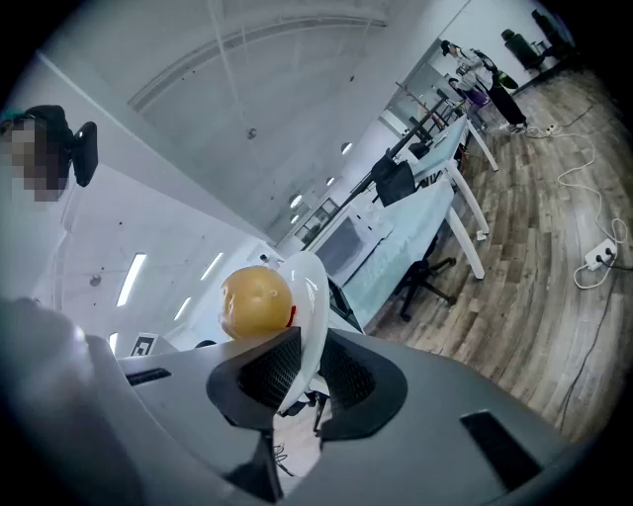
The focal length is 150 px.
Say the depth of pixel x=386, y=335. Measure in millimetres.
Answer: 1091 mm
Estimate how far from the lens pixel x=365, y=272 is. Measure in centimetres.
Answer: 63.9 cm
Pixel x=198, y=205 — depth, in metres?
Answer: 1.323 m
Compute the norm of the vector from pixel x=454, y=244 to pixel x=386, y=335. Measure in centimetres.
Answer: 102.1 cm
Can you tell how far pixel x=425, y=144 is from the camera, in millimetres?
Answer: 1119 mm
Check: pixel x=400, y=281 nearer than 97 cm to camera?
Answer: Yes
